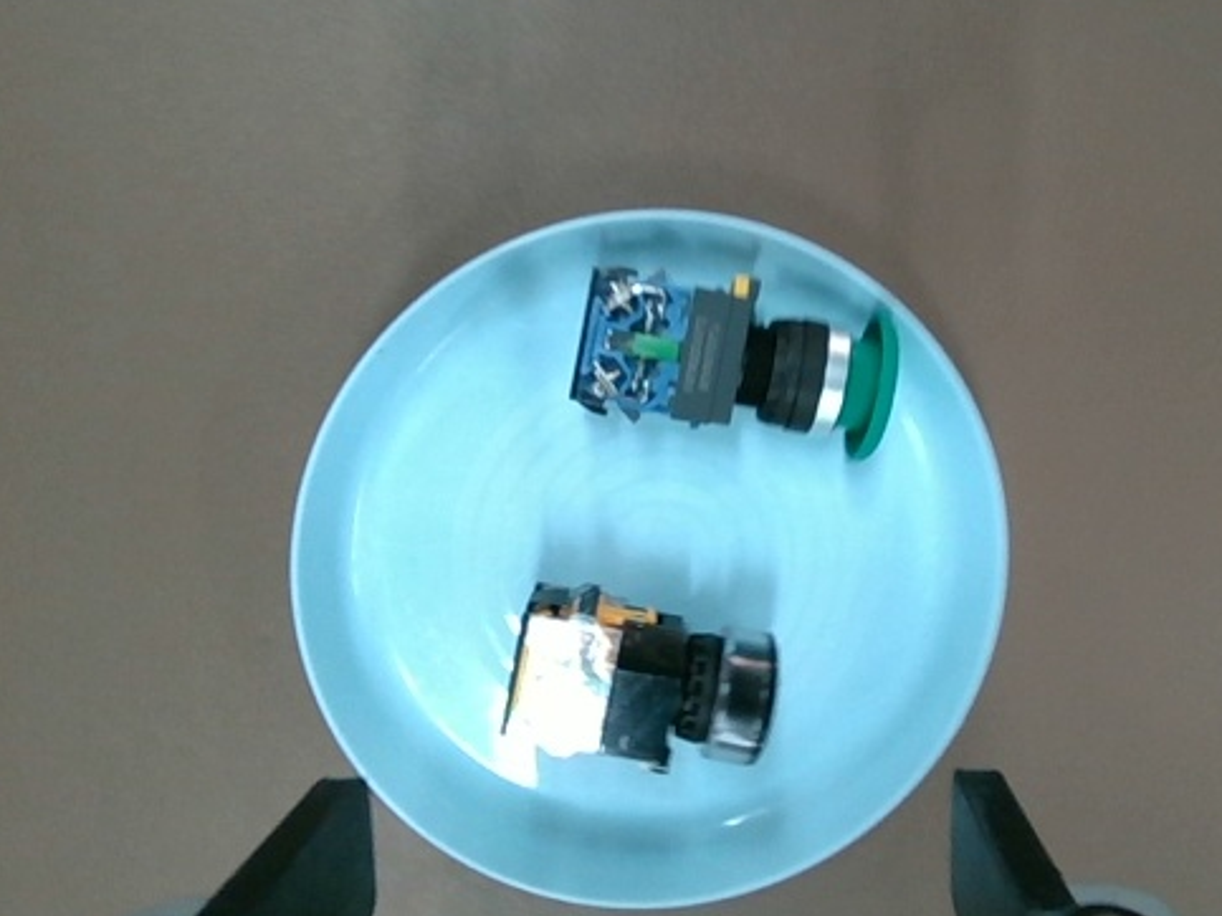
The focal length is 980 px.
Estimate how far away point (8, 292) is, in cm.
24.2
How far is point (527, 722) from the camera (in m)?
0.24
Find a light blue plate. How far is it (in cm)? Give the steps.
Location: (464, 487)
Opposite edges: (292, 559), (1005, 559)
Size in the image = 1005 - 292 = 713 px
Physical size: about 18.5 cm
Depth = focal length * physical size / size in the image = 980 * 18.5 / 713 = 25.4 cm
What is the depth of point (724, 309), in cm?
23.5
